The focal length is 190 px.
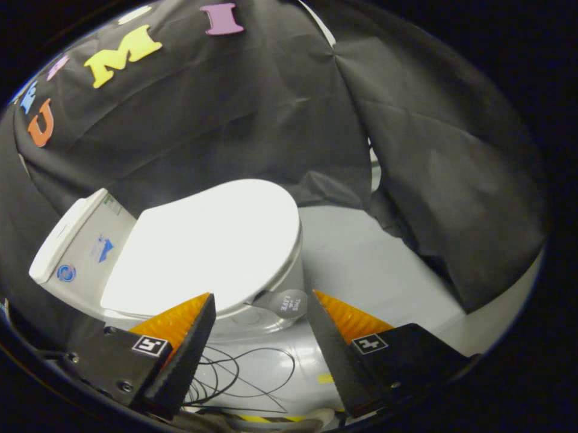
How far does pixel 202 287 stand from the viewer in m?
0.235

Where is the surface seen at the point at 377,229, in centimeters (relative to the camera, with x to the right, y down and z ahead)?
(37.7, 6.1, 76.3)

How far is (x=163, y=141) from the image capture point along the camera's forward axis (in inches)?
27.51

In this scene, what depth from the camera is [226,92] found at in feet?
2.082

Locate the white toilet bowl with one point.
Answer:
(257, 318)

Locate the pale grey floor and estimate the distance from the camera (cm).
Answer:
(366, 265), 63.2 cm

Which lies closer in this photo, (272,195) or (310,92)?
(272,195)

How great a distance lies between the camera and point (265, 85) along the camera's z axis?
646mm

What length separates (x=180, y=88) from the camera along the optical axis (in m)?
0.541

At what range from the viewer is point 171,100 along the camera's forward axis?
0.568m

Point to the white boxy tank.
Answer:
(79, 247)

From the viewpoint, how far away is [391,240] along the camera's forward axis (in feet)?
2.272

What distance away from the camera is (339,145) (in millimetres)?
791

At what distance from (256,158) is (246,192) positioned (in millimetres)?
596

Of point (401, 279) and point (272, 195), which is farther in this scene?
point (401, 279)

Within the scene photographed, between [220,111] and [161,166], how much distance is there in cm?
42.7

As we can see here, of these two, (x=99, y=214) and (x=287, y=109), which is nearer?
(x=99, y=214)

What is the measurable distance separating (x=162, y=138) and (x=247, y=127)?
0.408 m

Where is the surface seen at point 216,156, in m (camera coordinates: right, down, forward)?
(-0.344, -0.338, 0.854)

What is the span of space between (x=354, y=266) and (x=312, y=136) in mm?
654
